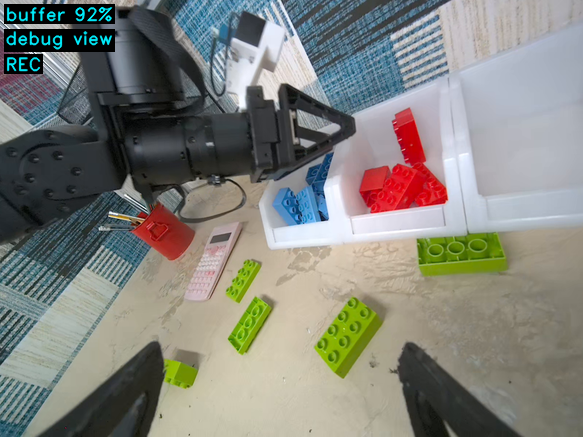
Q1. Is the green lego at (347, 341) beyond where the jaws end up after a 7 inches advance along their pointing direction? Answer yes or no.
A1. no

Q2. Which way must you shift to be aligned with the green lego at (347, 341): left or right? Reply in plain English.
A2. The green lego at (347, 341) is positioned to the gripper's right.

